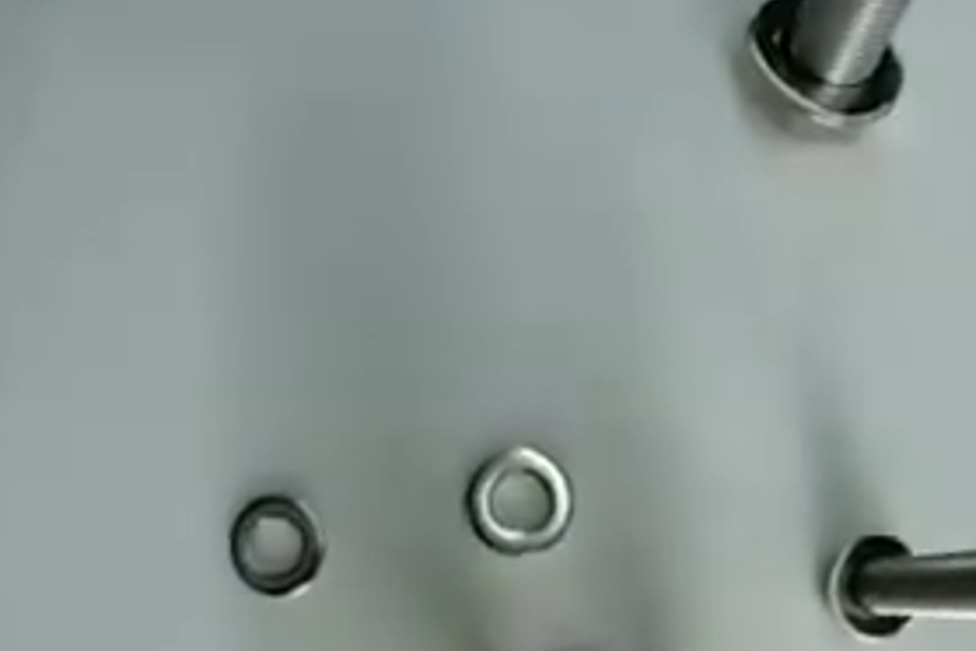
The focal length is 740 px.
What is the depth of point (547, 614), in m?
0.126
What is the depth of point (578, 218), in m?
0.145
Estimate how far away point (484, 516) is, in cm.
12.9
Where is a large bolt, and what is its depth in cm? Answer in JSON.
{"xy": [820, 40], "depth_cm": 13.1}
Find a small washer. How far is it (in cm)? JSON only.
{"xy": [515, 467], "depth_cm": 13.2}
